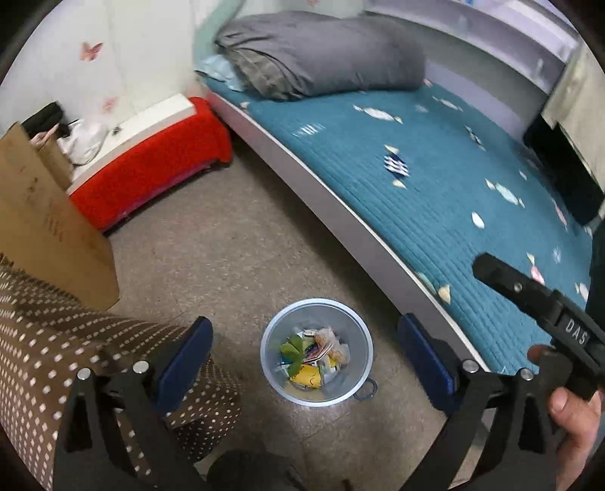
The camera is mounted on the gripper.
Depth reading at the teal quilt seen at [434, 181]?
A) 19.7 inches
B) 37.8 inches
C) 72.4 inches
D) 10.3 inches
A) 19.7 inches
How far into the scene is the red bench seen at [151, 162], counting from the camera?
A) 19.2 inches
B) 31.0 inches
B) 31.0 inches
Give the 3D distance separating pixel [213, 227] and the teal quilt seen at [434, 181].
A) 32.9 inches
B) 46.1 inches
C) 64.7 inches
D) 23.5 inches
A) 32.9 inches
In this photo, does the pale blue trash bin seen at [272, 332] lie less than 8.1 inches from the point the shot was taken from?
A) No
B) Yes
A) No
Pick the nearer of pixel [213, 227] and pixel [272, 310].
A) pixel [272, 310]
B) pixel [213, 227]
A) pixel [272, 310]
